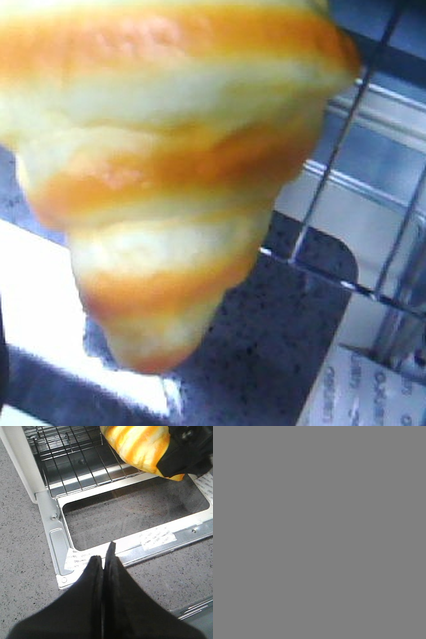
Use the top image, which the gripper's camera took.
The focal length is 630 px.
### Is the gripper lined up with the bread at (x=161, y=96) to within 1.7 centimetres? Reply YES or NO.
NO

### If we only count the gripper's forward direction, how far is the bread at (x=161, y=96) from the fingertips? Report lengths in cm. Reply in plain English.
To be level with the bread at (x=161, y=96), the gripper must still advance 1.5 centimetres.

